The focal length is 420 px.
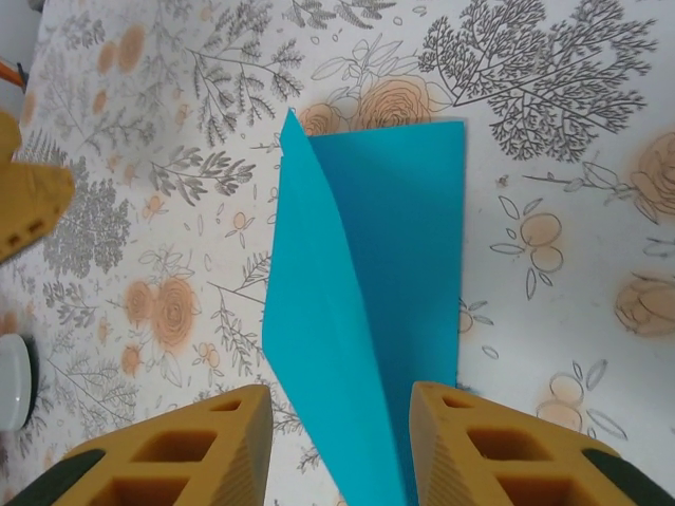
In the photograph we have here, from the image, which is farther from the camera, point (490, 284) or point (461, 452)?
point (490, 284)

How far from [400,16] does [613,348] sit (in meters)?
0.156

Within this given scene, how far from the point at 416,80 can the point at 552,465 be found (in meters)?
0.154

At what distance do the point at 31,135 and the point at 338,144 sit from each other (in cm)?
42.4

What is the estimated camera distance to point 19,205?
0.660 feet

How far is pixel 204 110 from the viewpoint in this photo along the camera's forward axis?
0.261 m

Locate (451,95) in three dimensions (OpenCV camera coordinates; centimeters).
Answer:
(4.5, -6.2, 16.4)

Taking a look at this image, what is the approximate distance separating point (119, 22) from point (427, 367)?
14.69 inches

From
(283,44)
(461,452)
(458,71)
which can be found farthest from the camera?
(283,44)

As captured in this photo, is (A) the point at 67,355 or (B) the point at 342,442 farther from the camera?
(A) the point at 67,355

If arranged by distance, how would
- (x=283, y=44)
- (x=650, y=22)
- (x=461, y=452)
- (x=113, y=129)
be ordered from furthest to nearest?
1. (x=113, y=129)
2. (x=283, y=44)
3. (x=650, y=22)
4. (x=461, y=452)

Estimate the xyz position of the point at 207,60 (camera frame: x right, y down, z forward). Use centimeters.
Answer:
(-8.3, -12.3, 26.6)

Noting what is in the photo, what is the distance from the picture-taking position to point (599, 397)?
0.125m

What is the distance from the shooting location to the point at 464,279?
0.504 feet

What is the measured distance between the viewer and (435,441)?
7.3 cm

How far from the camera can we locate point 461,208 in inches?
6.17

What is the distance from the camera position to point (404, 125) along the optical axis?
0.175 metres

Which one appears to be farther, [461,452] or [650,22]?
[650,22]

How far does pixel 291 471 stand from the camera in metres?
0.191

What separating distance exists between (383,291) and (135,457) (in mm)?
117

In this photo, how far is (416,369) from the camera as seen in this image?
0.158 metres

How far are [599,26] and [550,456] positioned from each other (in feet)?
0.458

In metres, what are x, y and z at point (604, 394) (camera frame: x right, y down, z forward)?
(0.081, 0.043, 0.125)
